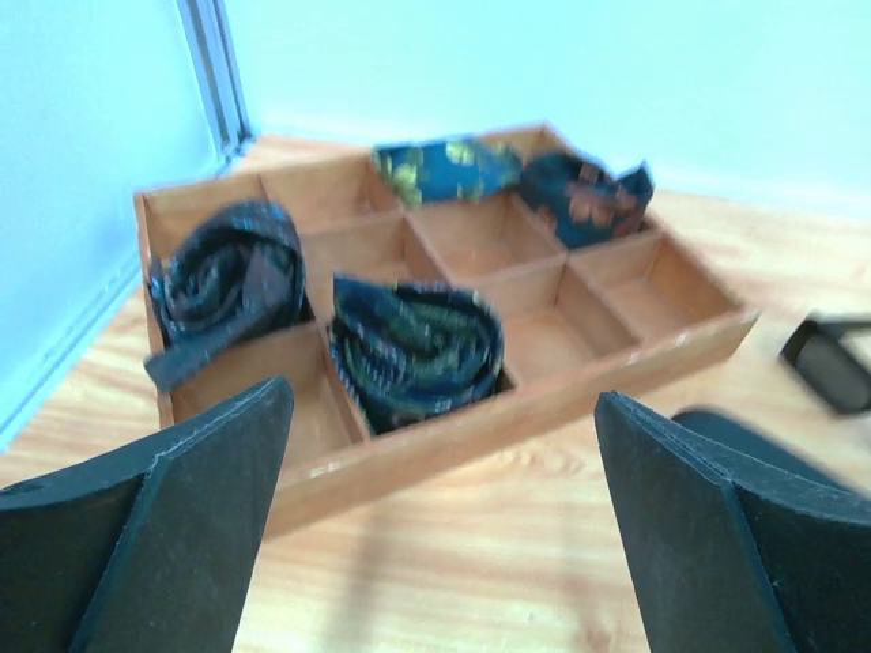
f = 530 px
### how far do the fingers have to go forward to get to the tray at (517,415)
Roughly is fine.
68 millimeters

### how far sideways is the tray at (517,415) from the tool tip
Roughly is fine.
Right 39 millimeters

